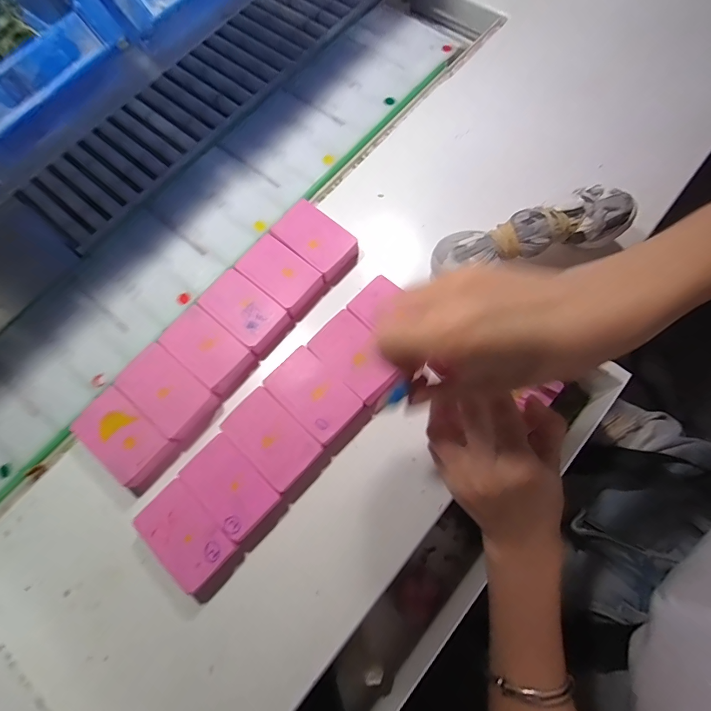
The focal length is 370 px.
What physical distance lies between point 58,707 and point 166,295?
0.997 feet

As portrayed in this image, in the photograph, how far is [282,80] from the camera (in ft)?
1.304

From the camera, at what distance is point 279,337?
1.039 ft

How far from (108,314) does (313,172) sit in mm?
228

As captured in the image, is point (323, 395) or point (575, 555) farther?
point (575, 555)

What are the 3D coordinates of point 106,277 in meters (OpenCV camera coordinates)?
(-0.228, -0.071, 0.341)

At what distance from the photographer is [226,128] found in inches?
15.33

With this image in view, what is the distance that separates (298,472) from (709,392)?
105.8 centimetres

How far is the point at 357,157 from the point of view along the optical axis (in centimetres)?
37.4

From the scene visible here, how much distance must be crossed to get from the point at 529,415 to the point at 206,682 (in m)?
0.277

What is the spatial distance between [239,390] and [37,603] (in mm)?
207

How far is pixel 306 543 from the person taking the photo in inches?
10.73

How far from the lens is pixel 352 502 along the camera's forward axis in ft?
0.921

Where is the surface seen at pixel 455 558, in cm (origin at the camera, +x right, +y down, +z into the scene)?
(9.9, 20.0, 36.8)

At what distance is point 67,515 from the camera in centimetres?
28.8

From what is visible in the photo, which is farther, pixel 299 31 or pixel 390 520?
pixel 299 31

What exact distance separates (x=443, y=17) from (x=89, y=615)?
691 millimetres

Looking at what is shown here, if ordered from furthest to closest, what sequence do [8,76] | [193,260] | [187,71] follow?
[187,71] → [193,260] → [8,76]

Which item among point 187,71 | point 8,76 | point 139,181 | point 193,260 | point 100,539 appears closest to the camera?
point 8,76

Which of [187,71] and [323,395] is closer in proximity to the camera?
[323,395]

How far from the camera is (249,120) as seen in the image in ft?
1.260

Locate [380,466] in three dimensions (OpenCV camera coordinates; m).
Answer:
(0.019, 0.085, 0.286)

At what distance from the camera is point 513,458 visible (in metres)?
0.227
